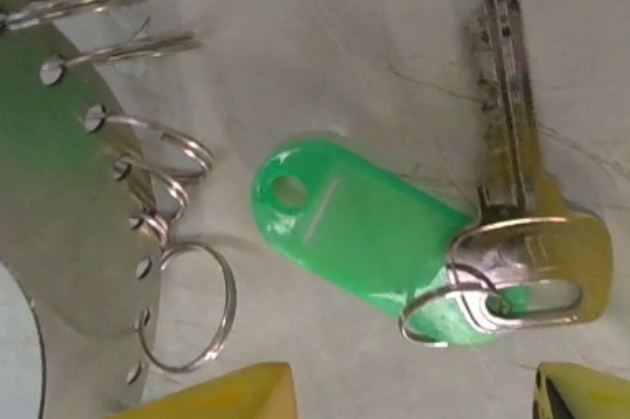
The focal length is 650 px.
### Tell me the gap between the fingertips and the keys at pixel (542, 249). [cm]
around 2.9 cm

